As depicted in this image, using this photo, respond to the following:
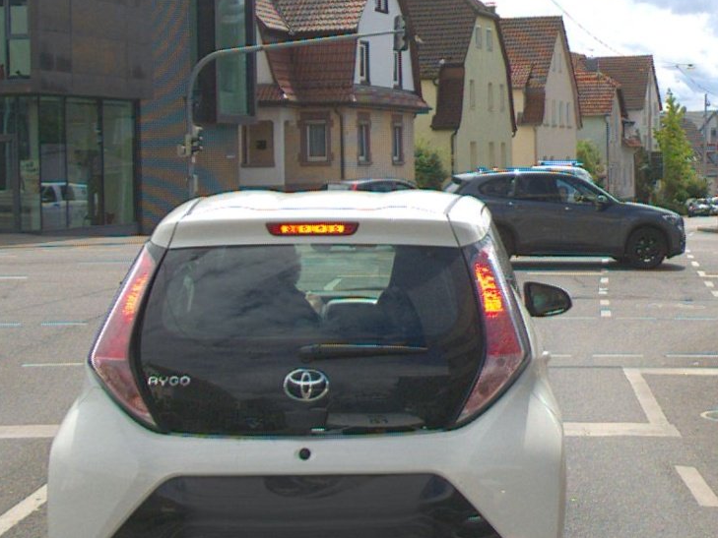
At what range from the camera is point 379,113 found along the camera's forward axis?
65427 millimetres

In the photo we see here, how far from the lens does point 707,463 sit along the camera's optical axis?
8.73 m

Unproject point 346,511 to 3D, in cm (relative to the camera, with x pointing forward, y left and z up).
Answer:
(471, 3, -67)

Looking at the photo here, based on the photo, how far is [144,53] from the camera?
47462 mm

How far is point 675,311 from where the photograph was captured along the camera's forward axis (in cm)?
1893

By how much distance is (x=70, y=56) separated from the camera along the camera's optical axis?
43.8 meters

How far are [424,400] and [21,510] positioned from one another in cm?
341

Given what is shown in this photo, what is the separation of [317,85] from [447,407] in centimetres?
5807

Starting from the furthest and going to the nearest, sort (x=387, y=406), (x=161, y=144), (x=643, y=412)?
(x=161, y=144) → (x=643, y=412) → (x=387, y=406)

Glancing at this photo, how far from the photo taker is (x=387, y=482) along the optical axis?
4.87m

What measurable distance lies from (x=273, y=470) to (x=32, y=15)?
3942 cm

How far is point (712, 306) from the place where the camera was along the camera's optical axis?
65.3 feet

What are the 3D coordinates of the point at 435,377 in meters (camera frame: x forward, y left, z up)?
(4.87, -0.24, -0.31)

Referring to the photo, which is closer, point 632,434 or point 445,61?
point 632,434

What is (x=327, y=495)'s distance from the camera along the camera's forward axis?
5013 millimetres

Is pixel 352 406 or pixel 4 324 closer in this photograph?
pixel 352 406

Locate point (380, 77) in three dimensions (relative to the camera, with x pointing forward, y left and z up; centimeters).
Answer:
(6523, -89, 748)

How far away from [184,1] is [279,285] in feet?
152

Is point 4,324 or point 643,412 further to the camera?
point 4,324

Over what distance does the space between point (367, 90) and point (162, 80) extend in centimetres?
1543

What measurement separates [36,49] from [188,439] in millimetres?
39206

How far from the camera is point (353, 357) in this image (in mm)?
4869

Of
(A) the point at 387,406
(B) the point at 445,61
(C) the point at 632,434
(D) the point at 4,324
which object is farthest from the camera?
(B) the point at 445,61
